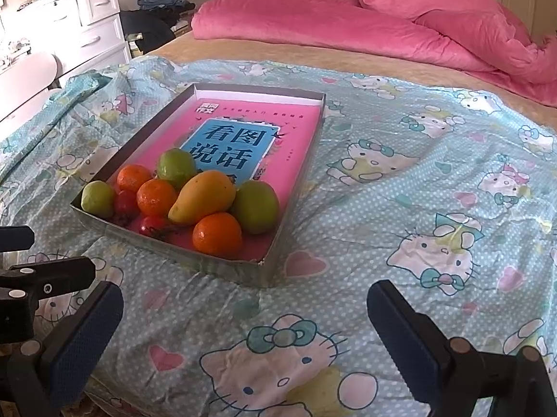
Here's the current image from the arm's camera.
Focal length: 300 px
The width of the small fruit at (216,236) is 1.6 inches.
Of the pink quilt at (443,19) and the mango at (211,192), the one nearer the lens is the mango.
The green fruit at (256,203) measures 1.6 inches across.
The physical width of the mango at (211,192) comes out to 1.4 inches.
